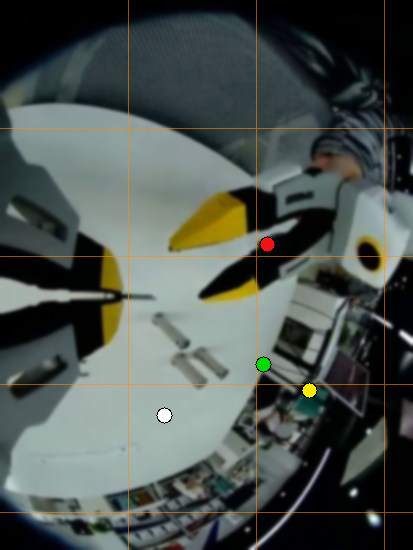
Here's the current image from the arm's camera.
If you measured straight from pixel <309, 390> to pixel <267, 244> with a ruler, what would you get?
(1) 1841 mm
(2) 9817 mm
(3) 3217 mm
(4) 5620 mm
1
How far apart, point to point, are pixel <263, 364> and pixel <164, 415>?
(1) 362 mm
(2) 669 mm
1
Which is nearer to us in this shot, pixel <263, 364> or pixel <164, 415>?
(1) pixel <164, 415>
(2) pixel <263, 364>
1
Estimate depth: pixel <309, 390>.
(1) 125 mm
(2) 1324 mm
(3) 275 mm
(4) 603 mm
2
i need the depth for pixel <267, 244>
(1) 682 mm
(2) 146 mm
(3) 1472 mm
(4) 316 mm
2
